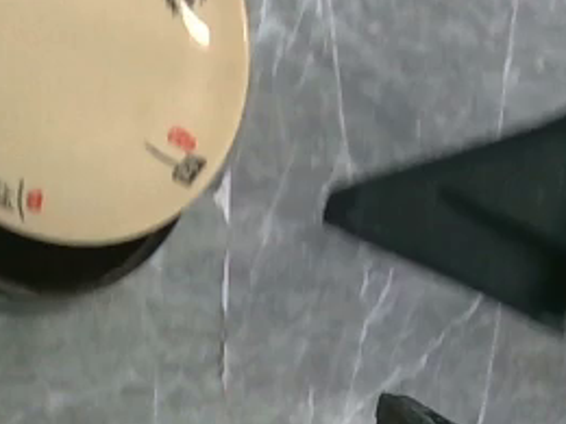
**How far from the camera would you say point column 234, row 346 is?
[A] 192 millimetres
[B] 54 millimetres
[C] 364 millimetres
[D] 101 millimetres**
[C]

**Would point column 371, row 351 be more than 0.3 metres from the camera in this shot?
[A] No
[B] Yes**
[B]

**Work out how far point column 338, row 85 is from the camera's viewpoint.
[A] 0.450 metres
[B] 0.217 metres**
[A]

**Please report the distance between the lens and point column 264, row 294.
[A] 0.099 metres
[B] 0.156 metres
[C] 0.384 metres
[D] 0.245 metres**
[C]

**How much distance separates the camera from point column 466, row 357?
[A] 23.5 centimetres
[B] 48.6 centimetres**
[B]

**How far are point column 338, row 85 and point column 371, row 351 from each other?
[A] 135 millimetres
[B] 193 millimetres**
[A]

